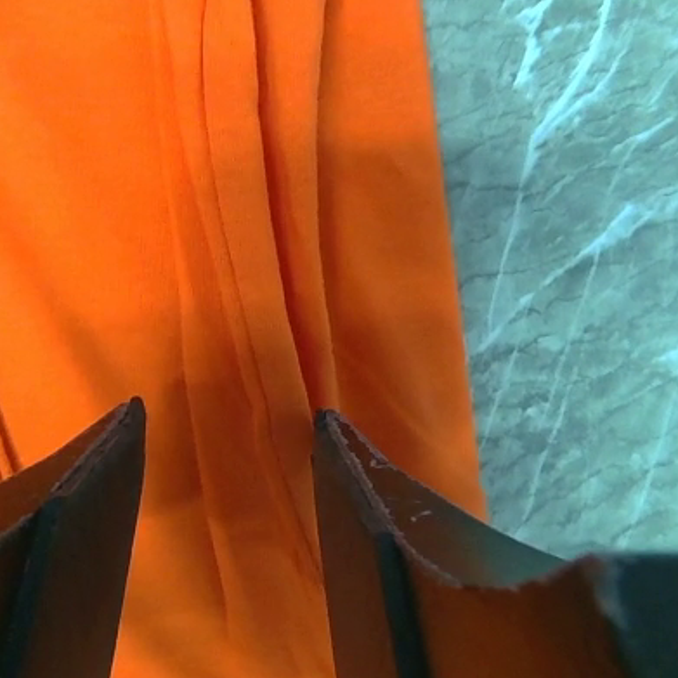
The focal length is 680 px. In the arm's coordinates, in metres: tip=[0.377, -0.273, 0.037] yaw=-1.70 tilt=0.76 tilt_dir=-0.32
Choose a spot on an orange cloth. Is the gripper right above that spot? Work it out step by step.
Orange cloth: pixel (39, 172)
Where the gripper would land: (221, 410)
Error right in the image ≈ -0.041 m
Error up in the image ≈ 0.054 m
Image right, in the arm's axes = (cos(yaw), sin(yaw)) = (cos(-1.70), sin(-1.70)) = (-0.129, -0.992)
Image up, in the arm's axes = (-sin(yaw), cos(yaw)) = (0.992, -0.129)
Move = error right * image right + error up * image up = -0.041 * (-0.129, -0.992) + 0.054 * (0.992, -0.129) = (0.059, 0.034) m
Target = tip + move = (0.377, -0.273) + (0.059, 0.034) = (0.436, -0.239) m
Length of the move = sqrt(0.059^2 + 0.034^2) = 0.068 m
Lined up (within 0.02 m)? 0.068 >= 0.02, so no
